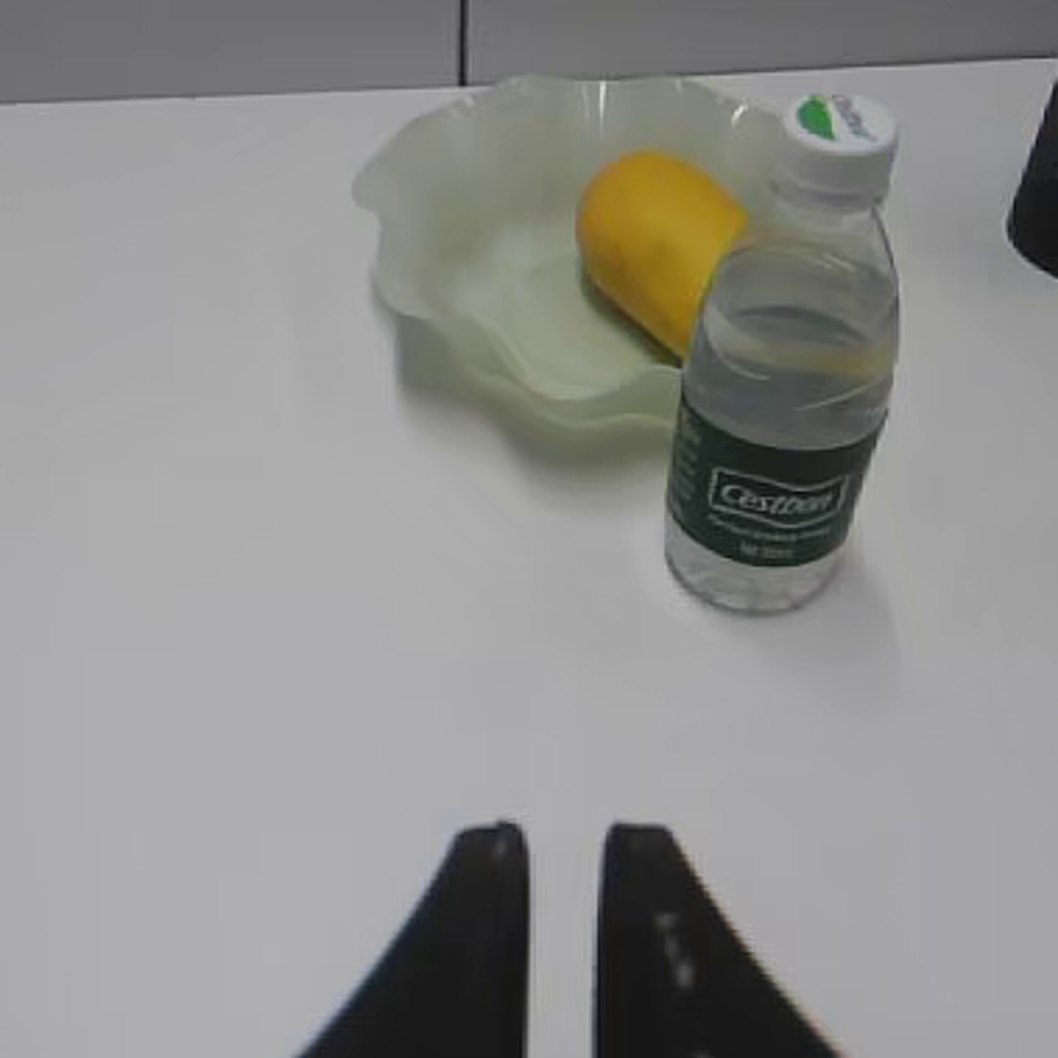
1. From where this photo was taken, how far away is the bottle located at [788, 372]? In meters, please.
It's 0.394m away.
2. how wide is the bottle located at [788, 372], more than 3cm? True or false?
true
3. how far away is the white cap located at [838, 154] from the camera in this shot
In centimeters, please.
The camera is 35.2cm from the white cap located at [838, 154].
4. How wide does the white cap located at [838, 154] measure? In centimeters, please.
About 2.8cm, judging by the image.
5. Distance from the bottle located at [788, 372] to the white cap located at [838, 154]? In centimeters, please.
Just about 6.5cm.
